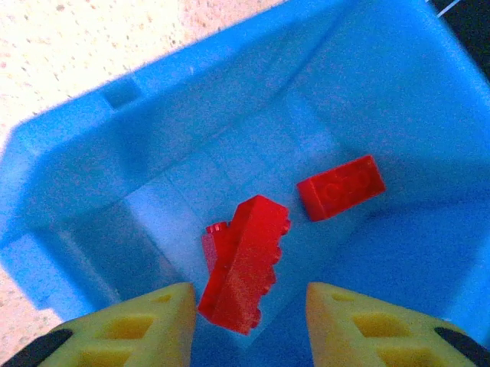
Input: Tapping the blue tray at 116,179 on its left edge sends it which way, toward the centre or away from the centre of the image?
(A) toward the centre
(B) away from the centre
Output: (A) toward the centre
Input: If I rotate the picture 270 degrees clockwise, is the gripper above or below the red lego at 332,191?
(A) above
(B) below
Output: (B) below
